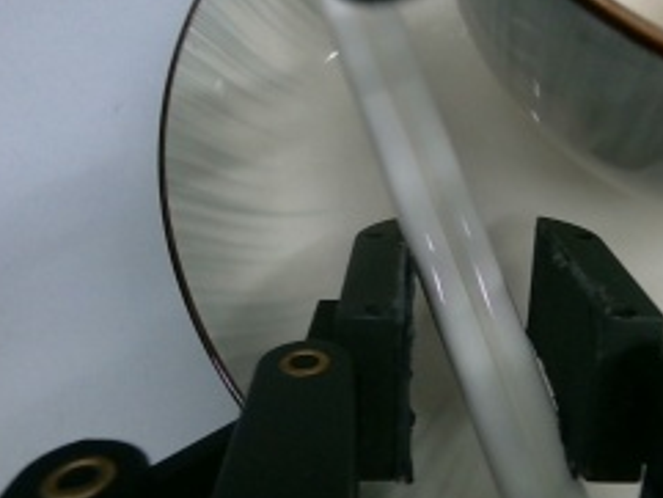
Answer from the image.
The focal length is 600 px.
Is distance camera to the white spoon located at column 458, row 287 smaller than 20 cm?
yes
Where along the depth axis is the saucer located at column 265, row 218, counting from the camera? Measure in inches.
approximately 4.8 in
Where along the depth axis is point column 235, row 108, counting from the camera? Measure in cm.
approximately 12.3 cm
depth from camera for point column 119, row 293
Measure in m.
approximately 0.135 m
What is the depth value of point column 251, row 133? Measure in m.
approximately 0.125 m
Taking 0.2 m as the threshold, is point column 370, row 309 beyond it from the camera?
no
